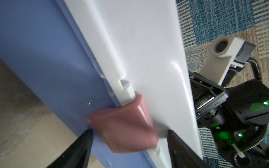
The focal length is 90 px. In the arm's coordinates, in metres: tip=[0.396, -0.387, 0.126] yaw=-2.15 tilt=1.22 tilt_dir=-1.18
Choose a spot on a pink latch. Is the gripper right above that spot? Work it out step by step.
Pink latch: at (123, 127)
Going straight down, the gripper lands at: (128, 135)
Offset right in the image ≈ -0.019 m
Offset up in the image ≈ 0.007 m
Image right, in the arm's axes = (cos(yaw), sin(yaw)) = (cos(-2.15), sin(-2.15)) = (-0.547, -0.837)
Image up, in the arm's axes = (-sin(yaw), cos(yaw)) = (0.837, -0.547)
Move = offset right × image right + offset up × image up = -0.019 × (-0.547, -0.837) + 0.007 × (0.837, -0.547) = (0.016, 0.012) m
New position = tip + move = (0.396, -0.387) + (0.016, 0.012) = (0.412, -0.375) m
Distance to move = √(0.016² + 0.012²) = 0.02000 m
Lined up (within 0.02 m)? 0.02000 ≥ 0.02, so no
